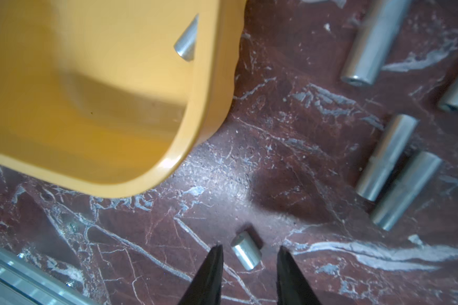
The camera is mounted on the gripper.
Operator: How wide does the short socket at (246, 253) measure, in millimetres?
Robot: 16 millimetres
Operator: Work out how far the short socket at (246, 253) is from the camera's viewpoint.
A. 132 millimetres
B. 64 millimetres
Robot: A
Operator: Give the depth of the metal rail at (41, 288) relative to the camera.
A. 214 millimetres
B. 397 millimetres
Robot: A
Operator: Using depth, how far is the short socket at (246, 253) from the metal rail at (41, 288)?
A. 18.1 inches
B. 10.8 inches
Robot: B
